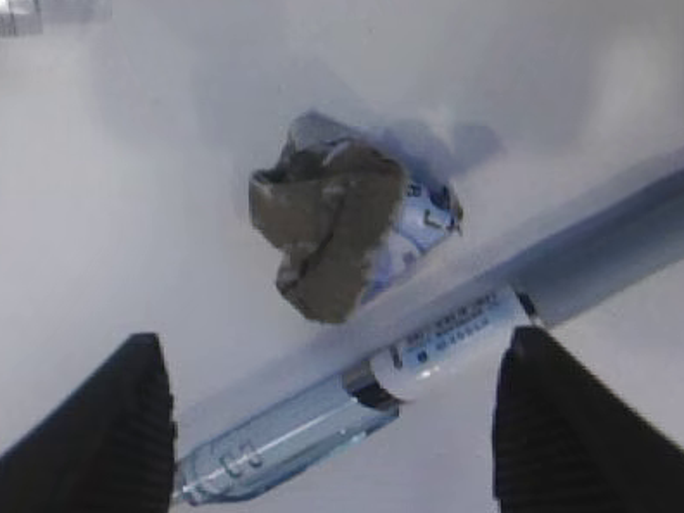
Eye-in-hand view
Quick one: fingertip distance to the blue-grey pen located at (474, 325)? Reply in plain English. Distance from the fingertips to the blue-grey pen located at (474, 325): 5.8cm.
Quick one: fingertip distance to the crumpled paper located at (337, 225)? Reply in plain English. Distance from the fingertips to the crumpled paper located at (337, 225): 3.5cm.
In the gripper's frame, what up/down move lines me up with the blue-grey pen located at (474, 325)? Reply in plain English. Move the gripper 2.5cm down.
